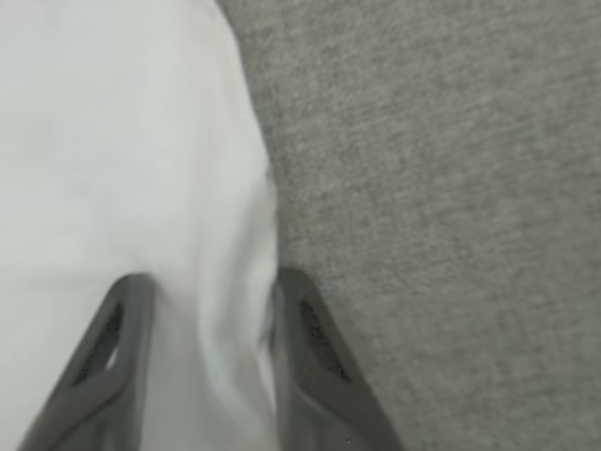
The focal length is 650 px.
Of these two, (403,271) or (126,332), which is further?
(403,271)

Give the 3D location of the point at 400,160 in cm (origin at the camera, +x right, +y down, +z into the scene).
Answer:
(1.5, -1.0, 10.1)

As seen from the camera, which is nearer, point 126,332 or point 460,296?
point 126,332

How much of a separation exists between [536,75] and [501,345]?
0.133 feet

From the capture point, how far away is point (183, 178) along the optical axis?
3.56 inches

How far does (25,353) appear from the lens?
92 millimetres

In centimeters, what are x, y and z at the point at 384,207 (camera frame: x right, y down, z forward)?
(1.2, -0.3, 10.1)

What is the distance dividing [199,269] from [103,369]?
2.2 cm

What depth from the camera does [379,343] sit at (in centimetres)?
10.3

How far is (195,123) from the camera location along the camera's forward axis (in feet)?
0.296

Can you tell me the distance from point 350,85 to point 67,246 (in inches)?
1.94

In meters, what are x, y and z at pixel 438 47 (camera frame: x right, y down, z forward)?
(0.020, -0.027, 0.100)

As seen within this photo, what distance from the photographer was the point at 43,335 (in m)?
0.092

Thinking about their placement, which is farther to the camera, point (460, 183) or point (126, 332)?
point (460, 183)

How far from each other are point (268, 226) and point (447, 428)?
0.135 feet

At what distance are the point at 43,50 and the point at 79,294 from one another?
0.037 metres

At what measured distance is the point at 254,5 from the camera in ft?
0.324

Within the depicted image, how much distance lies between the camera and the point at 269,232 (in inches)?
3.72

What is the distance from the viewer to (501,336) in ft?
0.336

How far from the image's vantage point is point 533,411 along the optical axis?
10.3 cm
